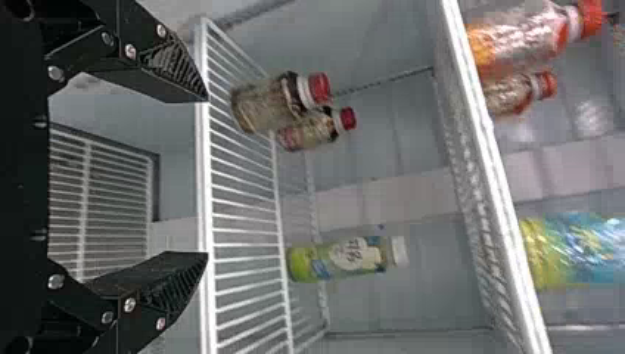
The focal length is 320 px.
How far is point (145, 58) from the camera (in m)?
0.138
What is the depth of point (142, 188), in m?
0.812
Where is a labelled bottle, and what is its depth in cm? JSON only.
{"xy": [270, 102], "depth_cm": 40.3}
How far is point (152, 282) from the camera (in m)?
0.132
